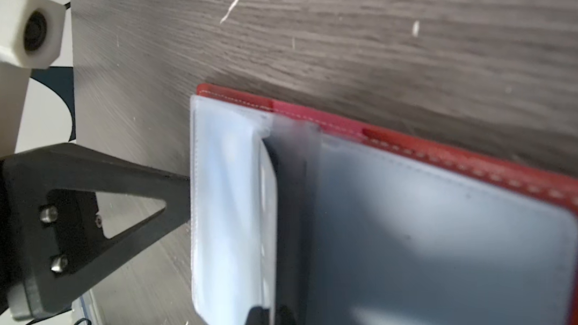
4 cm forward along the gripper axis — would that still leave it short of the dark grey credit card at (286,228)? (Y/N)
N

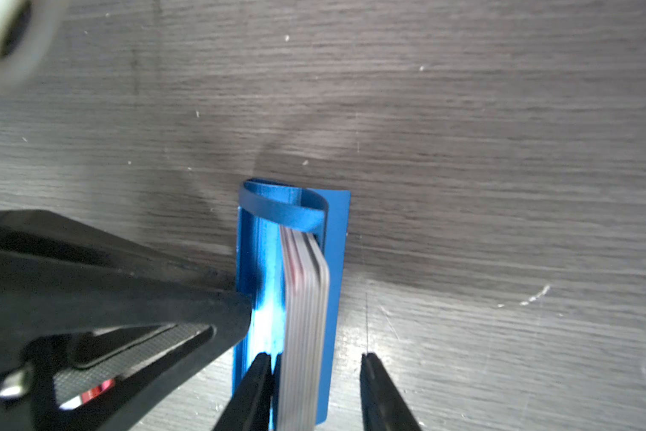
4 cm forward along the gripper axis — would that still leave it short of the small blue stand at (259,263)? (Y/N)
N

